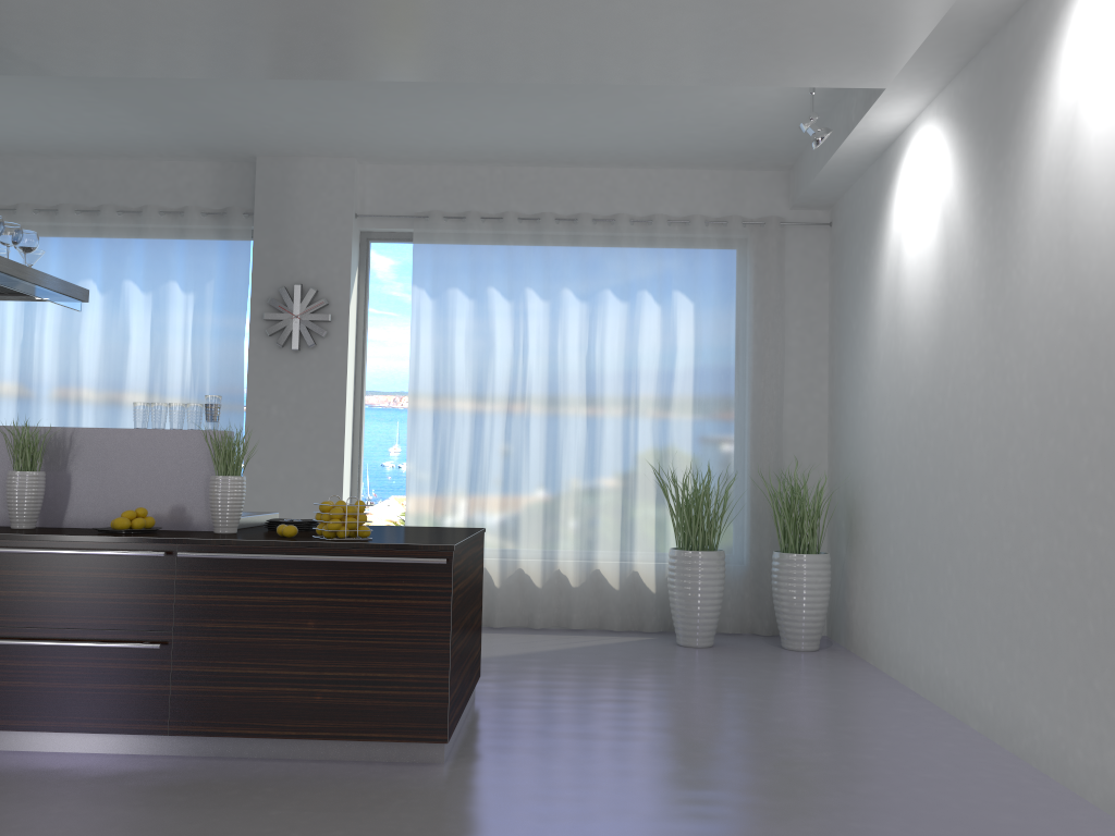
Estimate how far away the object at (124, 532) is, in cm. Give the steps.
Endpoints: (96, 532), (162, 530)
Actual span ≈ 27.6 cm
Apparent span = √((162 − 96)² + (532 − 530)²) = 66 px
Focal length ≈ 970 px
Distance from the camera = focal length × actual span / apparent span = 970 × 27.6 / 66 = 405.6 cm
